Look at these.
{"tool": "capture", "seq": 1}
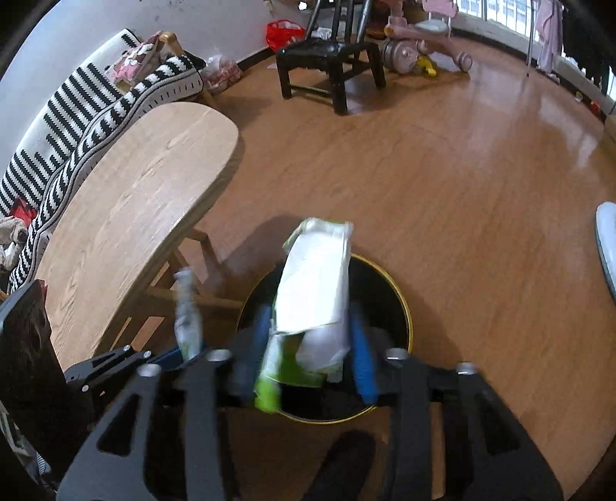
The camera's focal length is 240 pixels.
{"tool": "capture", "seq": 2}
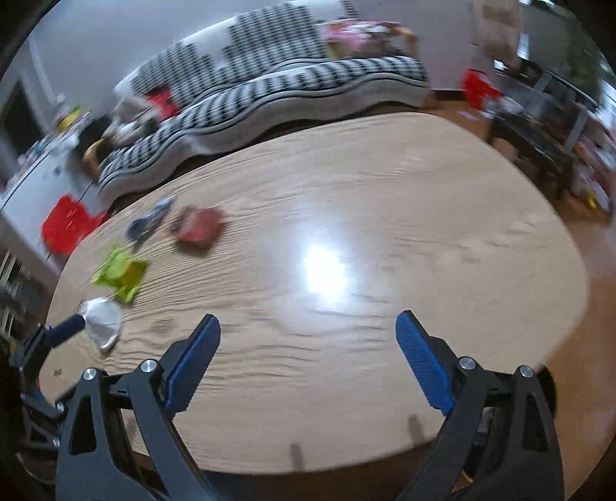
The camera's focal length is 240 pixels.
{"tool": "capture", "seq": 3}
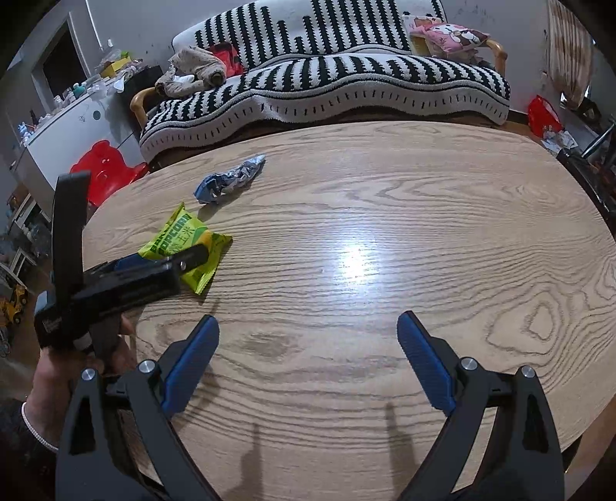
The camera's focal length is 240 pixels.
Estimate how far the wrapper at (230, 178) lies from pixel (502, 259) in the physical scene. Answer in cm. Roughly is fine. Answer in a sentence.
I get 34 cm.
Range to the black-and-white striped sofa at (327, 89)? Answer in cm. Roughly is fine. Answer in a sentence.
The camera is 66 cm from the black-and-white striped sofa at (327, 89).
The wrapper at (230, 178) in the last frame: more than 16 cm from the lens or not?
yes
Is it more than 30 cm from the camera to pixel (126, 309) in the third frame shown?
no
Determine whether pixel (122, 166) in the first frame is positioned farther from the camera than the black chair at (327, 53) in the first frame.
no
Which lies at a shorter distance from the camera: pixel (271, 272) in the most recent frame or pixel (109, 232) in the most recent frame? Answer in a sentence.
Pixel (271, 272) in the most recent frame sits closer.
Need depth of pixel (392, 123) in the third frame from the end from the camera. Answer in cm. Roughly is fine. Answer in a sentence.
It's about 79 cm away.
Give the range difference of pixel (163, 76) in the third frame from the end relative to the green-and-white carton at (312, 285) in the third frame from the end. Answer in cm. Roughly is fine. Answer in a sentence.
It's 54 cm farther away.
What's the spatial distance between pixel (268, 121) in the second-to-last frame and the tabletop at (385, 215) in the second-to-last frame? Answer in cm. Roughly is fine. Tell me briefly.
Roughly 73 cm.
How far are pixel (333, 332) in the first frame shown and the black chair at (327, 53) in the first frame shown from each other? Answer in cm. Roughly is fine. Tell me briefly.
Straight line: 102 cm.
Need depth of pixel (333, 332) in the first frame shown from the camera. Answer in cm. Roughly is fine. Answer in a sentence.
I'd say 10 cm.
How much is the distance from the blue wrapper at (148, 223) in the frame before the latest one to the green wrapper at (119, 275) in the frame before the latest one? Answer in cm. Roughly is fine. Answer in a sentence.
They're about 12 cm apart.
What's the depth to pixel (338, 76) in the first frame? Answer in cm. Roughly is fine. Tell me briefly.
About 73 cm.
